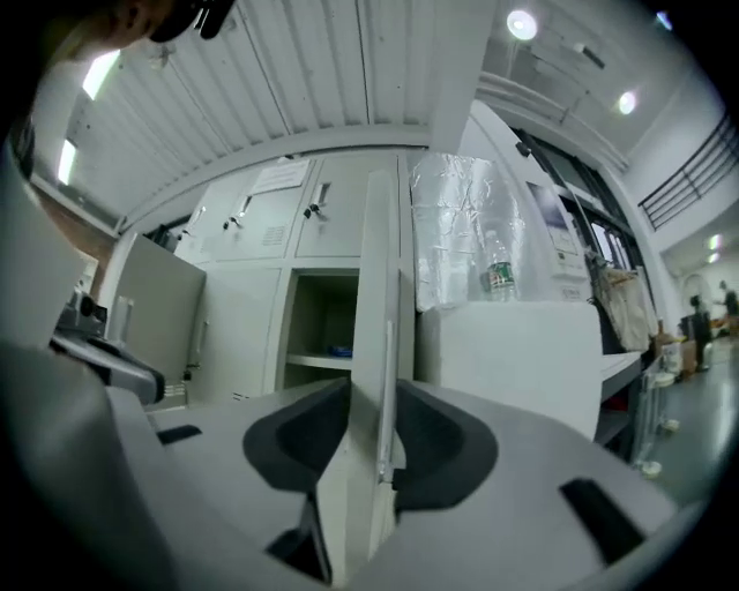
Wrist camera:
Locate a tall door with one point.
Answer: [375, 301]
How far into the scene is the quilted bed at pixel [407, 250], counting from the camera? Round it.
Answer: This image doesn't seem to have a quilted bed in it.
